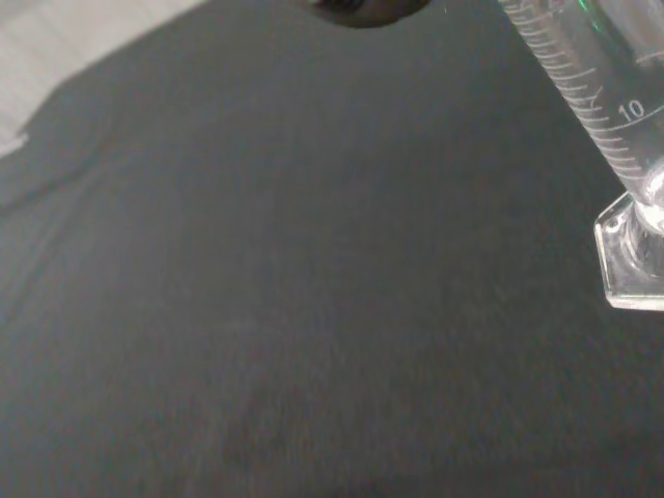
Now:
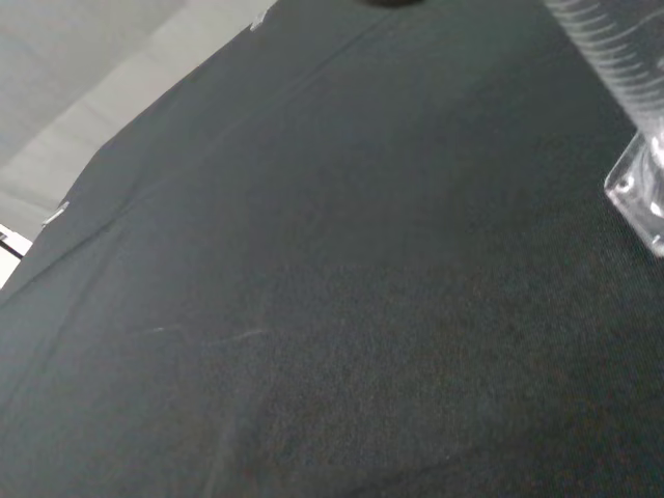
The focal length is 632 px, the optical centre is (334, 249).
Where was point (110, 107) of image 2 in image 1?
[61, 27]
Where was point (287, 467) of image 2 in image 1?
[274, 459]
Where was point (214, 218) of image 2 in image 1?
[197, 199]
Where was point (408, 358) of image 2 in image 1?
[388, 381]
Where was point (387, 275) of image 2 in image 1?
[372, 299]
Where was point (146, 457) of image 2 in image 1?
[131, 427]
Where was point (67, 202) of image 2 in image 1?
[27, 136]
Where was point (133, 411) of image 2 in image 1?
[114, 380]
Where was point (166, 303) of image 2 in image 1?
[146, 277]
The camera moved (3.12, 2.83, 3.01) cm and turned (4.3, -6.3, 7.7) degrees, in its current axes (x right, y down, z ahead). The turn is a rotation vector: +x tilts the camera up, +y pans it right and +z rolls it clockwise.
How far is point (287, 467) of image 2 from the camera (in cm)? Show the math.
In image 1: (274, 459)
Lens distortion: small
With the camera's turn undone = (274, 459) rotated by (-4.3, 6.3, -7.7) degrees = (375, 514)
Parallax in x = 375 - 287 = 88 px
Pixels from centre = 375 - 334 = 41 px
Depth = (focal length * move right - pixels from centre * move ahead) / parallax = (632 * 3.12 - 41 * 3.01) / 88 = (1971.84 - 123.41) / 88 = 1848.43 / 88 = 21.0 cm
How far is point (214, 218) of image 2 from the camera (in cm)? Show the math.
In image 1: (197, 199)
Lens distortion: small
With the camera's turn undone = (197, 199) rotated by (-4.3, 6.3, -7.7) degrees = (266, 261)
Parallax in x = 266 - 214 = 52 px
Pixels from centre = 266 - 334 = -68 px
Depth = (focal length * move right - pixels from centre * move ahead) / parallax = (632 * 3.12 - (-68) * 3.01) / 52 = (1971.84 - (-204.68)) / 52 = 2176.52 / 52 = 41.9 cm
